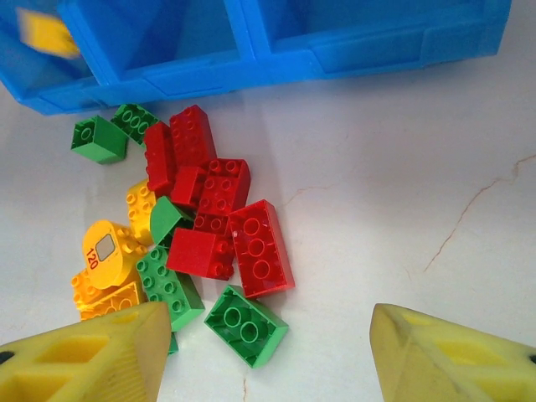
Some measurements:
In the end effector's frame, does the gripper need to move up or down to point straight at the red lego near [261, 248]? down
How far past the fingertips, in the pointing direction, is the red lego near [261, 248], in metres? 0.13 metres
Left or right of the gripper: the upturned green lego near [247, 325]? left
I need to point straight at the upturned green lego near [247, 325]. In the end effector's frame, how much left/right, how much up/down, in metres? left: 0.01 metres; down: 0.10 metres
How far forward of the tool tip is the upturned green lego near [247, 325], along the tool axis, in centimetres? 9 centimetres
